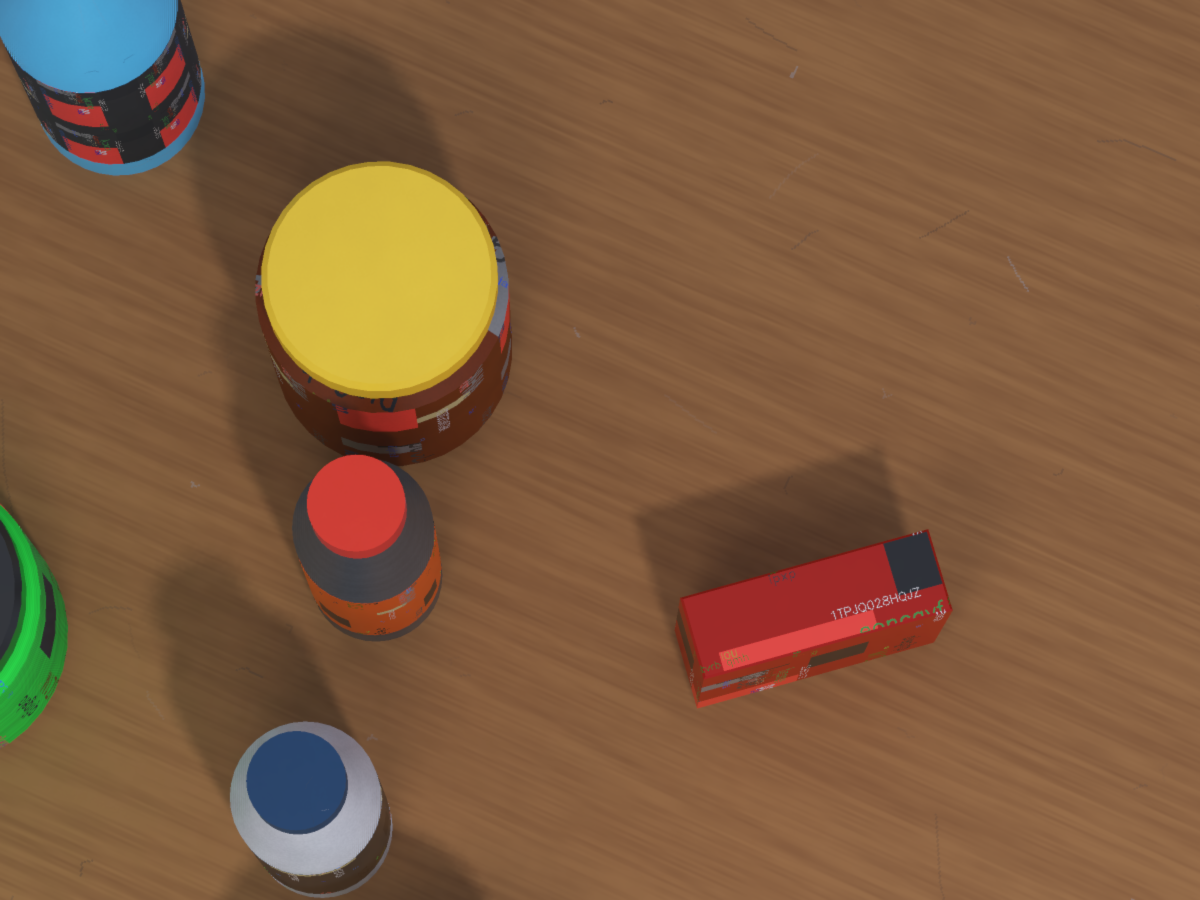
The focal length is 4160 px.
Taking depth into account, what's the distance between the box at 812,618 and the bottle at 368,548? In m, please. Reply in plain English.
Straight-line distance, the box at 812,618 to the bottle at 368,548: 0.15 meters.
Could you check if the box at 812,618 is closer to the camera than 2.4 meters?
yep
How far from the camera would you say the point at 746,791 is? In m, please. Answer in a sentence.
The image puts the point at 746,791 at a depth of 1.39 meters.
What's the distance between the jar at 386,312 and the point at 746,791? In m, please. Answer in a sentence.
The 3D distance between the jar at 386,312 and the point at 746,791 comes to 0.21 meters.
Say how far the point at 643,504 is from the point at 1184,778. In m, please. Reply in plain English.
Straight-line distance, the point at 643,504 to the point at 1184,778: 0.20 meters.
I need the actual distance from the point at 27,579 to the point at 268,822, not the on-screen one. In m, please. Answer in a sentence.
In the real scene, the point at 27,579 and the point at 268,822 are separated by 0.13 meters, point to point.
